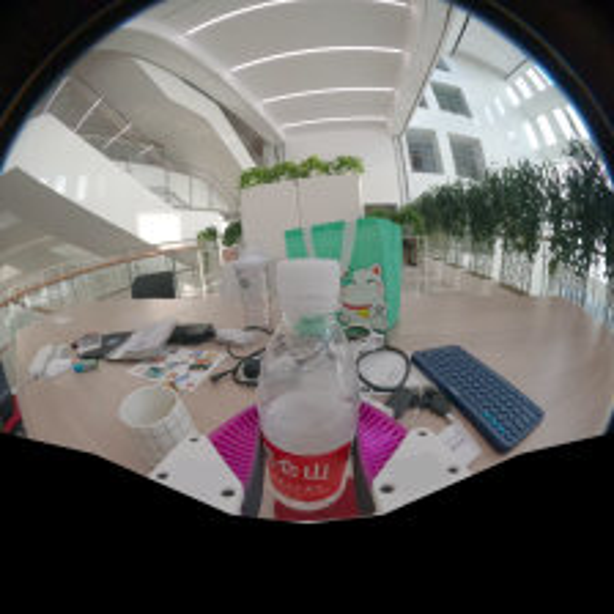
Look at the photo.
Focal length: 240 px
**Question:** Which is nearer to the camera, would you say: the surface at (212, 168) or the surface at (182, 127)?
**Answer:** the surface at (182, 127)

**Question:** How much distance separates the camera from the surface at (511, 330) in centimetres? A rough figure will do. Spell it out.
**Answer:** forty-four centimetres

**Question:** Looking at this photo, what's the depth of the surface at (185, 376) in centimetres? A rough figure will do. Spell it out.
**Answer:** thirty-nine centimetres

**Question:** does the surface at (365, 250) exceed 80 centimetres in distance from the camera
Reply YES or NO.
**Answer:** NO

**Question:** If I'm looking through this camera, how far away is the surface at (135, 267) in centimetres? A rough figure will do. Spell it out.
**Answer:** three hundred thirty-eight centimetres

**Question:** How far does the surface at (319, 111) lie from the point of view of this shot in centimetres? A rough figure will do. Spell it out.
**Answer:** four hundred eighty-eight centimetres

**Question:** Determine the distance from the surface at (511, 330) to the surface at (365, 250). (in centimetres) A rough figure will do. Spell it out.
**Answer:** forty-five centimetres

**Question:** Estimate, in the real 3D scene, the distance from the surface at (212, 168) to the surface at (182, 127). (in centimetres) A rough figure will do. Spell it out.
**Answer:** one hundred fifty-six centimetres

